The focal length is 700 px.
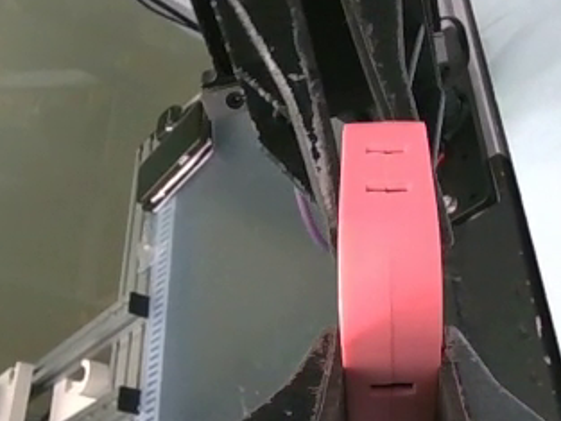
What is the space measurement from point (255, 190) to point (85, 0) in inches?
50.74

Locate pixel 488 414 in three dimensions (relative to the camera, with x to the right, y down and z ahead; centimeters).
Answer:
(2.7, 2.7, 8.8)

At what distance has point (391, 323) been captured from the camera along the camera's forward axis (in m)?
0.112

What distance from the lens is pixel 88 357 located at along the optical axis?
948 mm

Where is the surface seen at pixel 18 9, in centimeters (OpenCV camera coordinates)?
(-61.6, -47.8, 184.0)

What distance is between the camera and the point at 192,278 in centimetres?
84.0

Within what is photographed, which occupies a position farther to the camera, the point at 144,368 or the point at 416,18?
the point at 144,368

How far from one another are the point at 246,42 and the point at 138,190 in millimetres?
826

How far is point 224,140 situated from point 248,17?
2.429 feet

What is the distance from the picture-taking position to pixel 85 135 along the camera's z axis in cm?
191.8

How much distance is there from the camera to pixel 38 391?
1.034m

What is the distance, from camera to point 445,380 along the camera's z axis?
0.105m

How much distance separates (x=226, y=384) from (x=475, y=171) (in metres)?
0.333

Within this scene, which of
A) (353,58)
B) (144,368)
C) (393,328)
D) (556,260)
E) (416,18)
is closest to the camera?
(393,328)

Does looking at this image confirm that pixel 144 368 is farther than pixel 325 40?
Yes

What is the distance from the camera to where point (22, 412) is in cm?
100.6

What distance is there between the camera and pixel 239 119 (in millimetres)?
910

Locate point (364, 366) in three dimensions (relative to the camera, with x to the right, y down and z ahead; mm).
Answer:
(14, 26, 115)

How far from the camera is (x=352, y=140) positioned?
136 millimetres

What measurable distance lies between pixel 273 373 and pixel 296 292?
7.8 centimetres

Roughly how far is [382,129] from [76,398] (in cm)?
86.9

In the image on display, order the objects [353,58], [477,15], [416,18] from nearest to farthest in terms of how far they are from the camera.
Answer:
[353,58]
[416,18]
[477,15]
